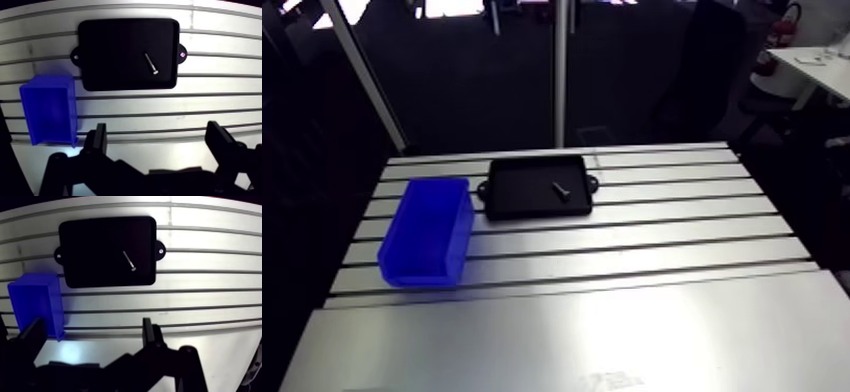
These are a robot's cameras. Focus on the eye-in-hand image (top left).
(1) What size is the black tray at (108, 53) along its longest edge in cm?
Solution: about 24 centimeters
